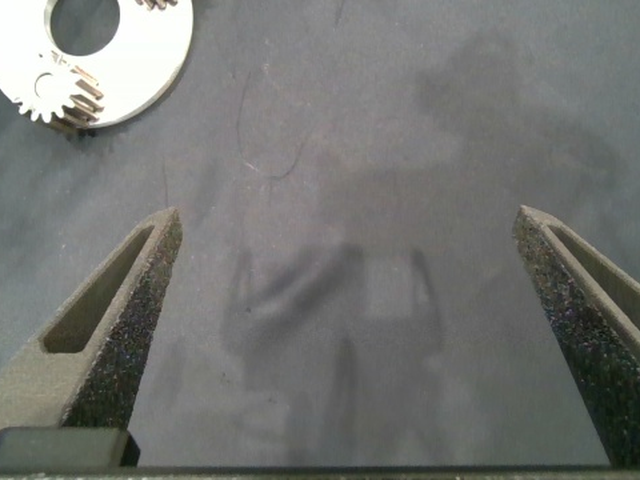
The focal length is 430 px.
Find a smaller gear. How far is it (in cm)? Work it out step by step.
Position in the image: (63, 95)
Edges: (31, 78), (96, 117)
Size in pixels = √((96 - 31)² + (117 - 78)²) = 76 px
Actual size ≈ 4.7 cm
Distance from the camera = focal length · actual size / size in pixels = 430 · 4.7 / 76 = 26.6 cm
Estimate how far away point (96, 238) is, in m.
0.276
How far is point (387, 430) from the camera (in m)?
0.262
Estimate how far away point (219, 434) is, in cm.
26.8
